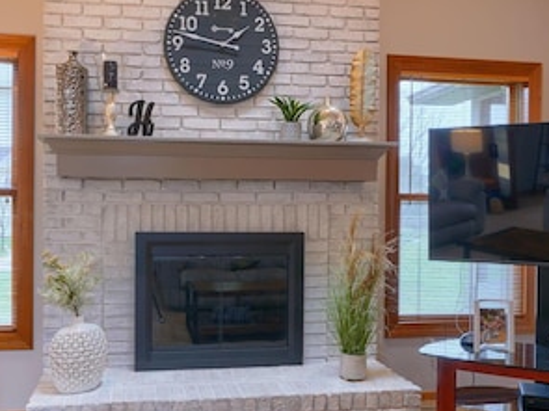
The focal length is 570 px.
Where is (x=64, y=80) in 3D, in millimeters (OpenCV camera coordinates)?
(-1119, -659, 2901)

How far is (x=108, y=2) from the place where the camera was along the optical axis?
3.11 m

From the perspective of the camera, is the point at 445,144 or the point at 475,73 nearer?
the point at 445,144

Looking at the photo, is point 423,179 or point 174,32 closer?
point 174,32

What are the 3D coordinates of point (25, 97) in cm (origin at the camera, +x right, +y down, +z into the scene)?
(-145, -62, 314)

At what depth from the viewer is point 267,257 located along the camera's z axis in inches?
130

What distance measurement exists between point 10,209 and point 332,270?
76.7 inches

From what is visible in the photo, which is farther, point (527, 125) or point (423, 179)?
point (423, 179)

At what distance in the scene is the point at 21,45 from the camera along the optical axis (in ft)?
10.3

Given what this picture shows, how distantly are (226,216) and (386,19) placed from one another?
164 centimetres

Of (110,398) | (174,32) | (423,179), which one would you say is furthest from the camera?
(423,179)

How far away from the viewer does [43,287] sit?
2.86 meters

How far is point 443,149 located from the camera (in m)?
3.18

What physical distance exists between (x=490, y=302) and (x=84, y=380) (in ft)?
6.92

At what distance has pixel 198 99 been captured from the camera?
3.24 meters

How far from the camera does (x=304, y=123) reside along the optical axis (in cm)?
337

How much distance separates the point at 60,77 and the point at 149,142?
1.91ft

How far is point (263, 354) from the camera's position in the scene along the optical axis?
3260mm

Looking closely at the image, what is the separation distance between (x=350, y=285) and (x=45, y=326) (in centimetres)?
169

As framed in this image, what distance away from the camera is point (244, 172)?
3.20 metres

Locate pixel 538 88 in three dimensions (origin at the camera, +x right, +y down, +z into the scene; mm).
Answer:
(1732, -776, 3980)

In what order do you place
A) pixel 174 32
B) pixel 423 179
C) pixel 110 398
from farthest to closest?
pixel 423 179
pixel 174 32
pixel 110 398

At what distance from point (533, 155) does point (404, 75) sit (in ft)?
3.53
